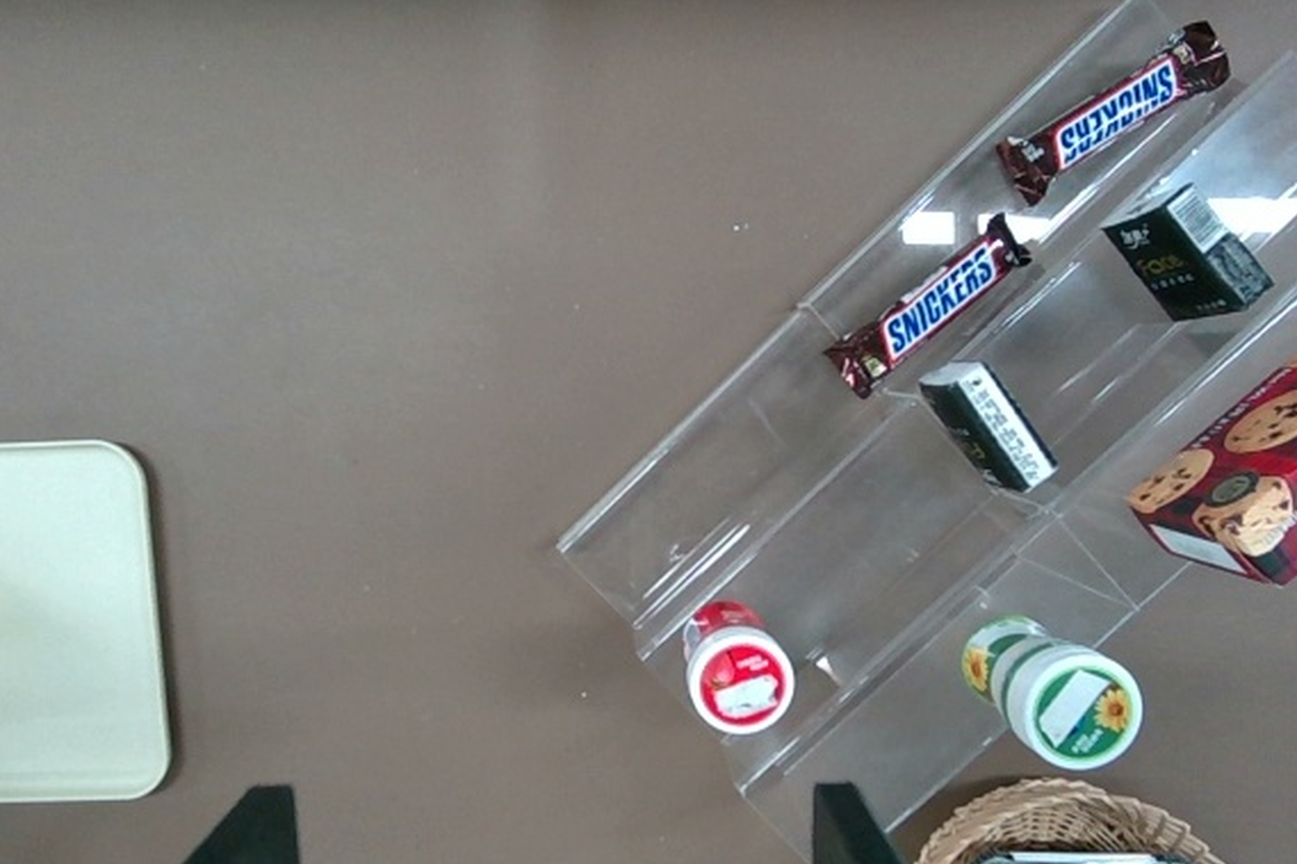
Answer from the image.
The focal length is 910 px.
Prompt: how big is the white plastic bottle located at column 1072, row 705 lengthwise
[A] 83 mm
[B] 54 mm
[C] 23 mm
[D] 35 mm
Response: A

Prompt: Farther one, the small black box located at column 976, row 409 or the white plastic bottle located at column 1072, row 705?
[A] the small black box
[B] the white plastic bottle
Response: A

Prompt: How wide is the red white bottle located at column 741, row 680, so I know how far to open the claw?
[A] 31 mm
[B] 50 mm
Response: B

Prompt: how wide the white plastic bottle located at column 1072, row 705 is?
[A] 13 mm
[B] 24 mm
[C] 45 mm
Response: C

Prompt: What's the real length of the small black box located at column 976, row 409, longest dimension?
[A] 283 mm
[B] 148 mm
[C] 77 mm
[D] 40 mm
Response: C

